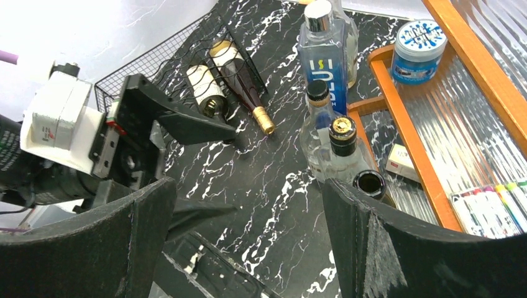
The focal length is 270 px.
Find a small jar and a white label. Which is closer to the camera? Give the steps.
Small jar: at (421, 40), depth: about 36.5 cm
White label: at (206, 87), depth: about 64.7 cm
Compare the depths: 36.5 < 64.7
Closer: small jar
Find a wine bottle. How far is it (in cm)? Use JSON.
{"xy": [229, 61], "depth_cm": 66.7}
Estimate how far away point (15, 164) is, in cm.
21.6
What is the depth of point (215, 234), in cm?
56.9
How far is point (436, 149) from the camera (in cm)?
36.5
